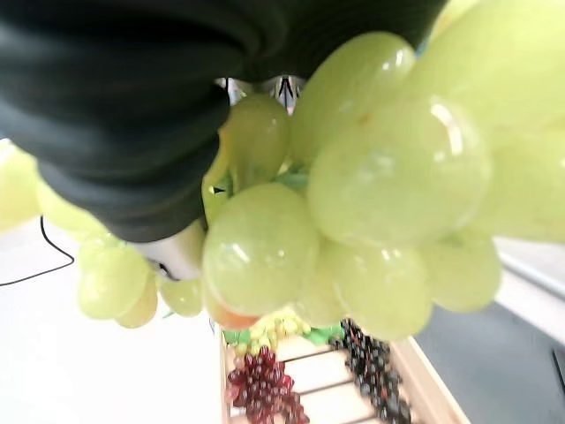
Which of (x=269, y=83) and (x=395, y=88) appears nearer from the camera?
(x=395, y=88)

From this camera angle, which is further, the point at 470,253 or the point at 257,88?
the point at 257,88

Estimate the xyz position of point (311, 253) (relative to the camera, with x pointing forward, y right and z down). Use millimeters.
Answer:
(71, 11, 7)

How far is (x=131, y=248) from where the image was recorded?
99mm

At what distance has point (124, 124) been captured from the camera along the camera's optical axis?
4.7 centimetres

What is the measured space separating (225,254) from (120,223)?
2.5 cm

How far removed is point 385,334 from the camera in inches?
3.04

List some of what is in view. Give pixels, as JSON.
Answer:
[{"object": "green grapes", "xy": [352, 185]}]

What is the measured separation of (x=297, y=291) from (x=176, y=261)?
0.114 ft

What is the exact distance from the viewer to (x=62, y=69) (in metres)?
0.04

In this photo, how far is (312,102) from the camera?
7.7 cm

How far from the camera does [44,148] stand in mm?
47

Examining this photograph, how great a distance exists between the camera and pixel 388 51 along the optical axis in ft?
0.21

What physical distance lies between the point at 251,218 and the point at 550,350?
1.06 meters

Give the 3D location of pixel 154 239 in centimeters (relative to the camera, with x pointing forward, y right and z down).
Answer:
(6.8, -2.8, 0.3)

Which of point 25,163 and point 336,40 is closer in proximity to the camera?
point 336,40

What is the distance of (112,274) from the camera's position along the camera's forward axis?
0.10m

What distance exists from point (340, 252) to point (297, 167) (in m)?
0.03
